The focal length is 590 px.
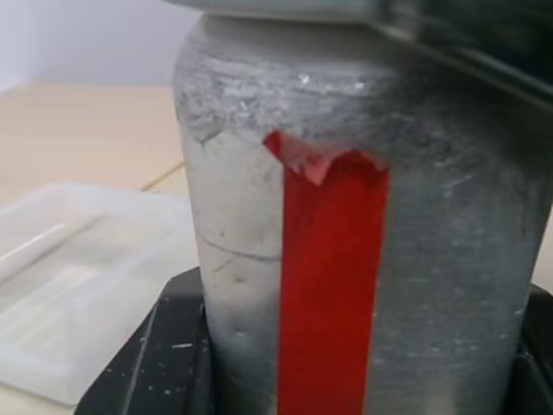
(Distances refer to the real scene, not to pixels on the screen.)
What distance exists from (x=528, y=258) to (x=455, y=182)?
0.59 inches

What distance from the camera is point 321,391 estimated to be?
6.3 cm

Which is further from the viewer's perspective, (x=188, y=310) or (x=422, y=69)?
(x=188, y=310)

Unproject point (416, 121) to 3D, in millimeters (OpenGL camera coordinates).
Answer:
(13, 8, -54)

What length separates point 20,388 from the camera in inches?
8.90

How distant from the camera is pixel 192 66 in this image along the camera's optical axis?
0.203ft

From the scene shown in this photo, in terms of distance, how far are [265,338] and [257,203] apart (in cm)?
1.6

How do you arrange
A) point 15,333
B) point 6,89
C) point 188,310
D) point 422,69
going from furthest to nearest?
point 6,89 > point 15,333 > point 188,310 > point 422,69

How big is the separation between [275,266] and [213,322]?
1.5 centimetres

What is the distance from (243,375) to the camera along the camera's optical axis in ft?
0.223

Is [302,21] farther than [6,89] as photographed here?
No

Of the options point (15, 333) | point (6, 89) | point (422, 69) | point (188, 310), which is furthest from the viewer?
point (6, 89)

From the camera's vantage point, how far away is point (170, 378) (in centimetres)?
6.5

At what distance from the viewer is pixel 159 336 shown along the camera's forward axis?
0.071m

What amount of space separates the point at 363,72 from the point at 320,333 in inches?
1.04

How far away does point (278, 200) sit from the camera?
58 mm

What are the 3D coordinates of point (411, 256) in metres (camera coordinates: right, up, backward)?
(0.013, -0.005, -0.057)

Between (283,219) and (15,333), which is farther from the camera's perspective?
(15,333)

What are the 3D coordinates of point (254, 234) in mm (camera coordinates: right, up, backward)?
(-2, -3, -60)

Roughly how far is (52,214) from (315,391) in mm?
334

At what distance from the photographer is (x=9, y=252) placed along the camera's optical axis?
31.8cm

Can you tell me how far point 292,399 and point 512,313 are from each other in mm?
26

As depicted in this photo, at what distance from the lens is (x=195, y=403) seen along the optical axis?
0.064 metres
